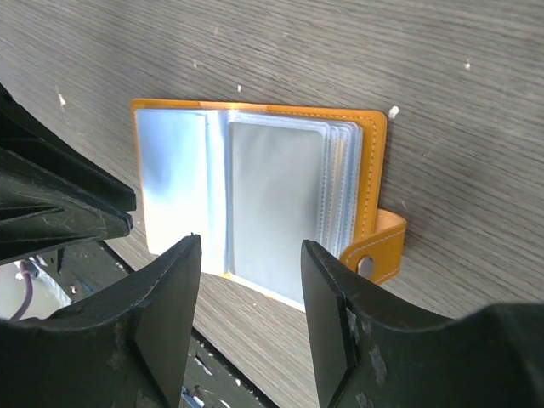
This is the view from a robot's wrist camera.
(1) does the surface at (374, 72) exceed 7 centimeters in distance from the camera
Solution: Yes
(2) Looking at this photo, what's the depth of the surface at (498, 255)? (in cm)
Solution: About 13.9 centimeters
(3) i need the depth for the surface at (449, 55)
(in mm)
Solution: About 133 millimeters
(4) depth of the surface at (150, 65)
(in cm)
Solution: About 22.5 centimeters
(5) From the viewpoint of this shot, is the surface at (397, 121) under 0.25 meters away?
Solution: Yes
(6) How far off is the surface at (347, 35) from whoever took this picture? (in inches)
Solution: About 6.0 inches
